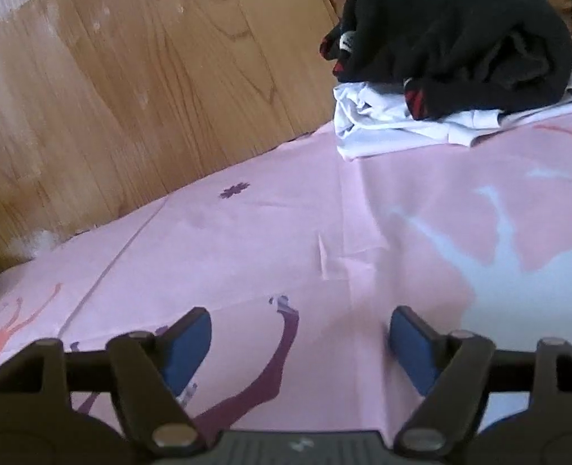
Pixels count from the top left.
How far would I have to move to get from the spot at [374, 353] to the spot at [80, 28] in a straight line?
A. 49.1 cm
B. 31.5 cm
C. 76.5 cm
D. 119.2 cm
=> A. 49.1 cm
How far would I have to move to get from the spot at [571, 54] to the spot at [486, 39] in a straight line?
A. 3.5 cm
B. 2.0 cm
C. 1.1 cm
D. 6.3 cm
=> D. 6.3 cm
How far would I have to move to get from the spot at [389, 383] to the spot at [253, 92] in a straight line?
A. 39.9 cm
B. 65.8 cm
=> A. 39.9 cm
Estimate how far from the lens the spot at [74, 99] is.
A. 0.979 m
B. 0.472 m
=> B. 0.472 m
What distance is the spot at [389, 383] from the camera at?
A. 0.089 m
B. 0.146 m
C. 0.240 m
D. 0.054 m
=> B. 0.146 m
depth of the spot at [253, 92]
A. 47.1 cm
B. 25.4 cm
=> A. 47.1 cm
